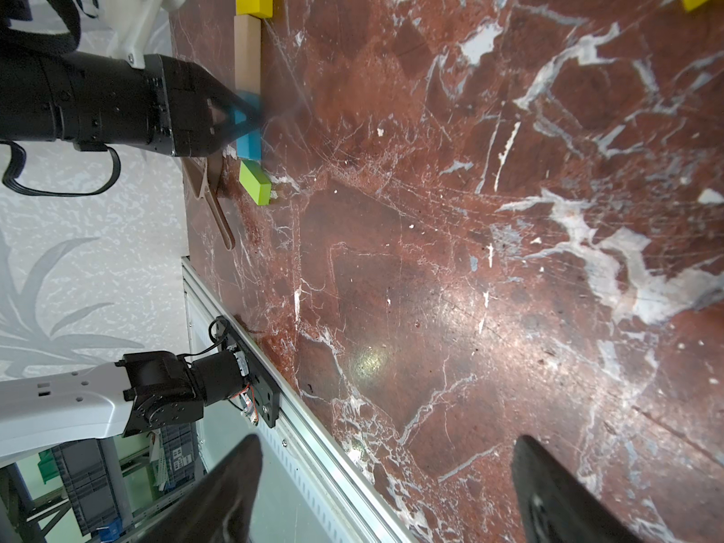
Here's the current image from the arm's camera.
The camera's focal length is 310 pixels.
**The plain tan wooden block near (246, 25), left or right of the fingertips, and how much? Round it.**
13 centimetres left

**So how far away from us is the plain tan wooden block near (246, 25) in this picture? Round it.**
29 centimetres

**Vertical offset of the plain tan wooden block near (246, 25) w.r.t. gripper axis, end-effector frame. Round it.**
15 centimetres up

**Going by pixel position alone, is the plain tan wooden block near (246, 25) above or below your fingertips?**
above

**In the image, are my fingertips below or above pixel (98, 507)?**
above

